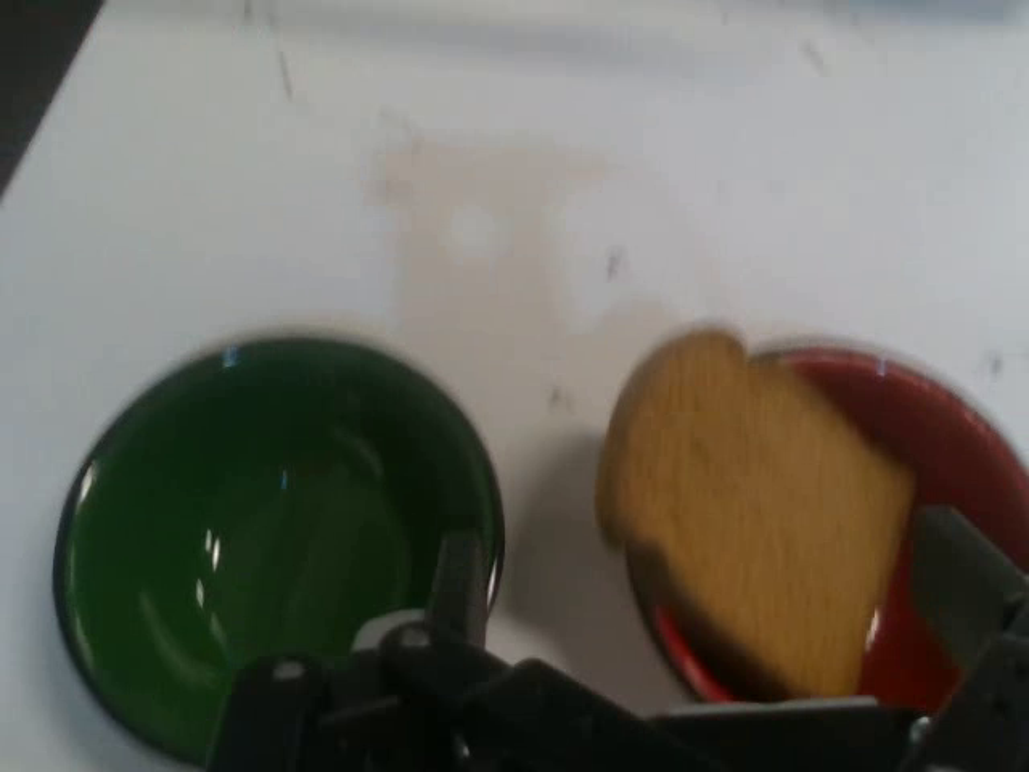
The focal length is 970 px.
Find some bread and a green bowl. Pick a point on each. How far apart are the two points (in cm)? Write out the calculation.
Bread: at (756, 510), depth ~ 34.9 cm
Green bowl: at (266, 505), depth ~ 40.1 cm
Difference in the image plane ~ 18.9 cm
Depth difference = 40.1 - 34.9 = 5.2 cm
Total distance = sqrt(difference in the image plane**2 + depth difference**2) = sqrt(18.9**2 + 5.2**2) = 19.6 cm
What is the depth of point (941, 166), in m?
0.490
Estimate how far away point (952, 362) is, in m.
0.447
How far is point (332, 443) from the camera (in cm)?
40.6
